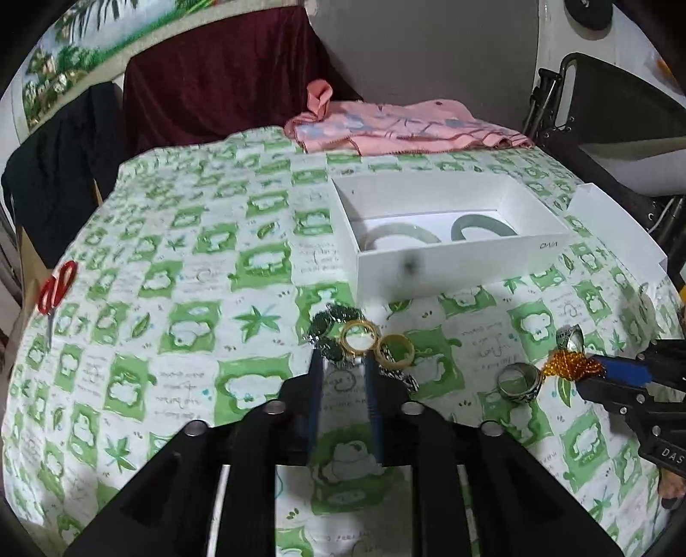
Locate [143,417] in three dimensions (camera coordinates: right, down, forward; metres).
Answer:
(-0.121, 0.075, 0.111)

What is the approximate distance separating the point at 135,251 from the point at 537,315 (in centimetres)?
37.6

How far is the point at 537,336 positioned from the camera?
0.478 feet

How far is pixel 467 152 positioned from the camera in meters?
0.364

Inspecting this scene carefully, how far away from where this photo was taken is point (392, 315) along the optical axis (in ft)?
0.533

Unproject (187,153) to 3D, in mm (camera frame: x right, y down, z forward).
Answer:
(-303, -266, 390)

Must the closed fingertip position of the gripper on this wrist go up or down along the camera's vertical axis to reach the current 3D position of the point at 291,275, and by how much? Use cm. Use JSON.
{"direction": "up", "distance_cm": 4.6}

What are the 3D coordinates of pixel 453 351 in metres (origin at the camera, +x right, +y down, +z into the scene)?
(0.064, 0.035, 0.144)

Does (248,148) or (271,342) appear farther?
(248,148)

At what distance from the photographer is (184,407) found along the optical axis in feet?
0.391

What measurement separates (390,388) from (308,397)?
30 millimetres

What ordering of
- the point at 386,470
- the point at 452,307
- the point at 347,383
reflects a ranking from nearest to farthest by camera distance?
the point at 386,470 → the point at 347,383 → the point at 452,307

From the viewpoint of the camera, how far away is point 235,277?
0.606 feet

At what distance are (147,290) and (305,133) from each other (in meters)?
0.337

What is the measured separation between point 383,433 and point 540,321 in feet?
0.508

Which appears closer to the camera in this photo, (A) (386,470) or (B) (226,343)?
(A) (386,470)

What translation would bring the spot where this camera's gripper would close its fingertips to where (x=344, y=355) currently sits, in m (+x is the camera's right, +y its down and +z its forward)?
(0.000, 0.001, 0.014)

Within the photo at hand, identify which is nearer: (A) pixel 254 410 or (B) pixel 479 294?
(A) pixel 254 410

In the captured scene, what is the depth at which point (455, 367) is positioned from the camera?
5.40 inches

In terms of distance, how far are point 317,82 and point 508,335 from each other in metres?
0.540

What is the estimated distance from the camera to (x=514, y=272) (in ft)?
0.577

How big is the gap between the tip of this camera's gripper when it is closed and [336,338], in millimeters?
23

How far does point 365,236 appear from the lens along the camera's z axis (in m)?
0.211

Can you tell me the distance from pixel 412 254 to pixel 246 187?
23.2 cm

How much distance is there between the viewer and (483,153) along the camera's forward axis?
369 mm

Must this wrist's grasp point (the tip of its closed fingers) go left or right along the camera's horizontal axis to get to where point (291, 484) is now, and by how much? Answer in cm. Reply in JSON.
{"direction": "left", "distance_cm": 2.5}

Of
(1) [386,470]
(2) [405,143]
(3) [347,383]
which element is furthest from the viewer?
(2) [405,143]
